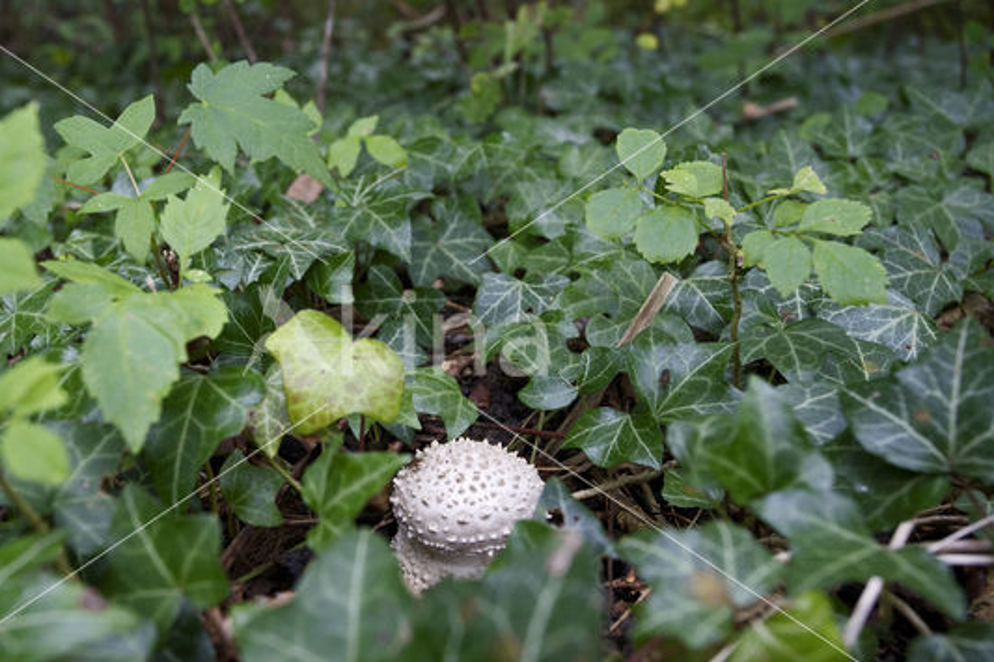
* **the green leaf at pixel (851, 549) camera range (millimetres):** 315
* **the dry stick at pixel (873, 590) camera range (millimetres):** 330
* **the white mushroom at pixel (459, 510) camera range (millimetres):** 392
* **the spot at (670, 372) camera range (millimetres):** 443
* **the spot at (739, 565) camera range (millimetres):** 314
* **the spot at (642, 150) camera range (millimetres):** 445
